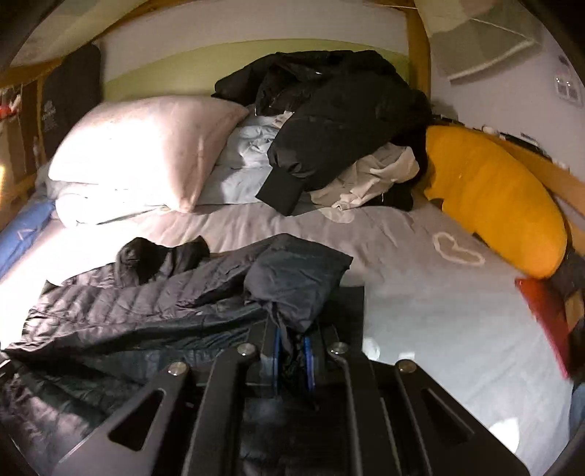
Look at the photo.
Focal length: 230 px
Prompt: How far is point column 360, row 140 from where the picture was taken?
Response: 47.3 centimeters.

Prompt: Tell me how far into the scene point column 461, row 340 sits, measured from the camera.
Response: 20.0 centimeters.

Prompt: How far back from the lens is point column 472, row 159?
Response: 39.6 centimeters.

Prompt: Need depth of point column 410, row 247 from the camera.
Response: 38.1 centimeters.

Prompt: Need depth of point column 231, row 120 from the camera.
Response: 60.6 centimeters.

